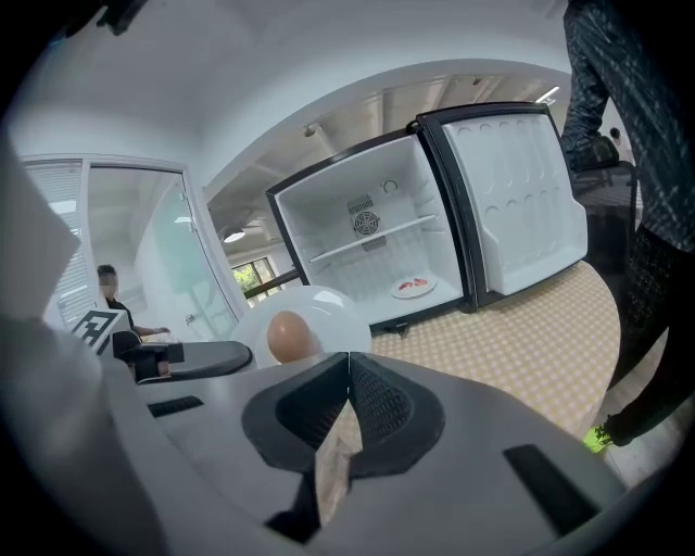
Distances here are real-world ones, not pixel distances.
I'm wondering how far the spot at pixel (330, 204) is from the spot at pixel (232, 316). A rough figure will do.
141 cm
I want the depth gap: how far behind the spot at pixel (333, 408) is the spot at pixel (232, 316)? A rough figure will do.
123 cm
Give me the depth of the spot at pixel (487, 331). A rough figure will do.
29 cm
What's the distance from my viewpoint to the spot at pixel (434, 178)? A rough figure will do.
32 cm
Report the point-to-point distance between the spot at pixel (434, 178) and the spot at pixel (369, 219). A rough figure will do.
27 cm
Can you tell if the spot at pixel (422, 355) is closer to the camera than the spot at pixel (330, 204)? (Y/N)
Y
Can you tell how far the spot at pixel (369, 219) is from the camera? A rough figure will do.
55 cm
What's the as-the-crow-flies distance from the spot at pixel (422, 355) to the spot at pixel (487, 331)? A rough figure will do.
16 cm
